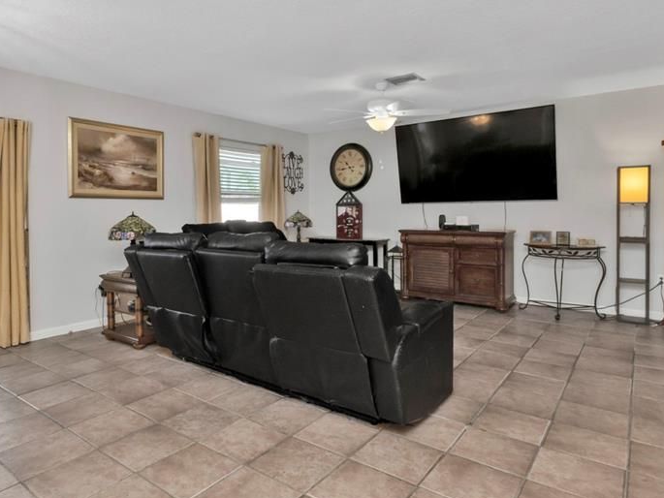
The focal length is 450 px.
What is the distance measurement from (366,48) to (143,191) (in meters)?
3.00

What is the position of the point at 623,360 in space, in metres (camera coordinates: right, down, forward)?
(2.33, 0.90, 3.97)

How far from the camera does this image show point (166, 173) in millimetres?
5370

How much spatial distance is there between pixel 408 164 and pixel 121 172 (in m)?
3.94

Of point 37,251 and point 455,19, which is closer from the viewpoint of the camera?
point 455,19

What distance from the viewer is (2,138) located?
12.6 feet

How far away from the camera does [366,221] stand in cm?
739

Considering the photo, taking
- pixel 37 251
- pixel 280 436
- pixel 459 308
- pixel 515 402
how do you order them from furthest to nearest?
1. pixel 459 308
2. pixel 37 251
3. pixel 515 402
4. pixel 280 436

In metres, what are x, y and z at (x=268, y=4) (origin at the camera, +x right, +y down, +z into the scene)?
(-0.42, -1.60, 2.89)

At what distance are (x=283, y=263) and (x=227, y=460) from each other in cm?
108

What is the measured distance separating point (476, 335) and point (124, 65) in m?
4.23

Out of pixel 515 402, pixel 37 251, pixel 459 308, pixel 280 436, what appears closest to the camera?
pixel 280 436

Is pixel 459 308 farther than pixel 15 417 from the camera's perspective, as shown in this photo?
Yes

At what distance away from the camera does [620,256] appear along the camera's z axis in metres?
5.54

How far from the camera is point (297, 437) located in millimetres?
2513

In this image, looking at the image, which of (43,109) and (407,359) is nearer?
(407,359)

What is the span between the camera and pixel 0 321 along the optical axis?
390 cm

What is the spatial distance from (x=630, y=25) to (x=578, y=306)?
3.37m

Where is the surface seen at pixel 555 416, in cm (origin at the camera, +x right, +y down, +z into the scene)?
(132, 100, 290)

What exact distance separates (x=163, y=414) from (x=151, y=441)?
337 mm

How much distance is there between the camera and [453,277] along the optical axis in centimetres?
597

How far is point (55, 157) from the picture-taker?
14.1 ft

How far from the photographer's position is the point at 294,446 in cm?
242
